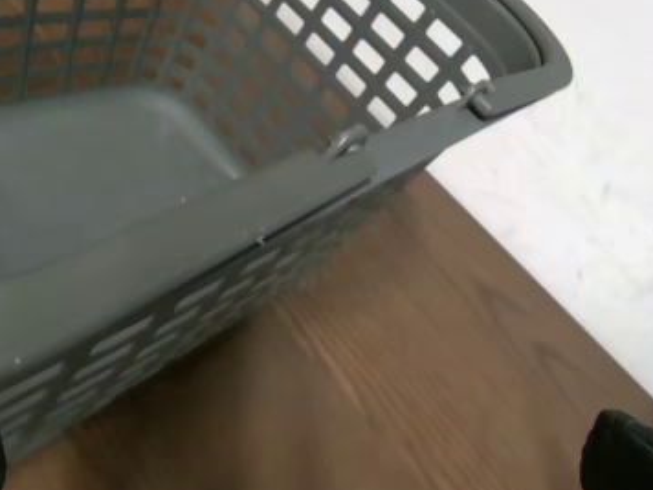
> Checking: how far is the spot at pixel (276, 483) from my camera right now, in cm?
40.1
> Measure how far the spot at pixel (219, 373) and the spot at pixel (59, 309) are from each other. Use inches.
12.8
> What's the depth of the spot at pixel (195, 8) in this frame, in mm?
471
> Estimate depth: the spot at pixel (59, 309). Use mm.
112
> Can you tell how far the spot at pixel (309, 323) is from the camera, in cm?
50.2
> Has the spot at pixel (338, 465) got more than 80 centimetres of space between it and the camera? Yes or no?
No
